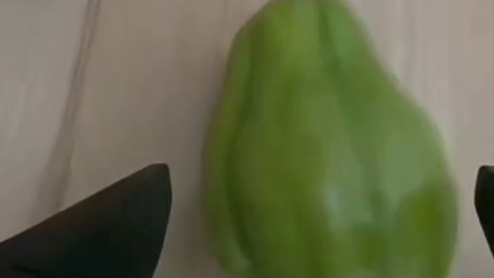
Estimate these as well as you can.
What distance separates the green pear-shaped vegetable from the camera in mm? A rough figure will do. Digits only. 103
